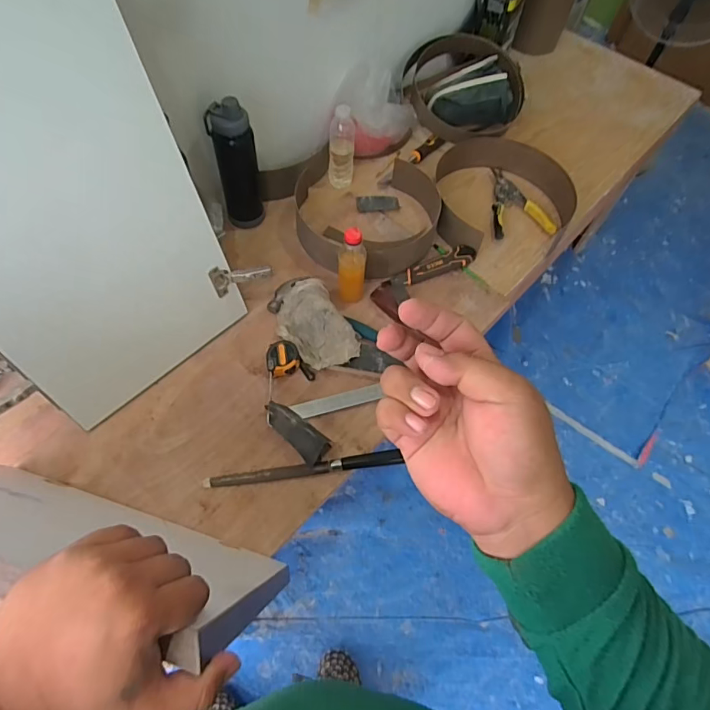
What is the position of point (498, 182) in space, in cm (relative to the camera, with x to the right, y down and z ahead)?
(34.9, -41.9, 113.3)

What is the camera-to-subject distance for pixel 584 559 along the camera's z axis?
0.249 metres

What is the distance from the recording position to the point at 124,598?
0.256m

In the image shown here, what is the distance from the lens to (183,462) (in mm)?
760

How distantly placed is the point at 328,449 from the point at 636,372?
1303mm

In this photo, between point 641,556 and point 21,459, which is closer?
point 21,459

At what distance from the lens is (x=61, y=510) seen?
66.3 cm

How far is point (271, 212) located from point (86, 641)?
0.928 meters

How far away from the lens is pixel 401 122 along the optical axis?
1.159 m

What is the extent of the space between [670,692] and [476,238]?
851 millimetres

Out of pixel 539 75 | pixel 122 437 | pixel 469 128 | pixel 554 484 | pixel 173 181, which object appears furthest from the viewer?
pixel 539 75

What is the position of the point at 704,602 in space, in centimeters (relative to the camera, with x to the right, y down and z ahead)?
(94.0, 66.7, 125.5)

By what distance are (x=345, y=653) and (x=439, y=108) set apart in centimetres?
139.6

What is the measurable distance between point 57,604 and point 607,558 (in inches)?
11.94

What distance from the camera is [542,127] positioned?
127.9cm

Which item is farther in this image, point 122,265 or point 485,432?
point 122,265

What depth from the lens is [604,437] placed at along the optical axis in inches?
58.92

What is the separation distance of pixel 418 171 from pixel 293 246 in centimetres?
35.1

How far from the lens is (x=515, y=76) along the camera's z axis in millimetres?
1205

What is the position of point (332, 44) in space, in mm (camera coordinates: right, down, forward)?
(-47, -646, 970)

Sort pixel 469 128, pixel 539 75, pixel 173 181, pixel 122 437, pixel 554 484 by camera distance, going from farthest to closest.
pixel 539 75, pixel 469 128, pixel 122 437, pixel 173 181, pixel 554 484

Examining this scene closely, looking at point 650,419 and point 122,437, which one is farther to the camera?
point 650,419

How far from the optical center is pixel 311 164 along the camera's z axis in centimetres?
105.9
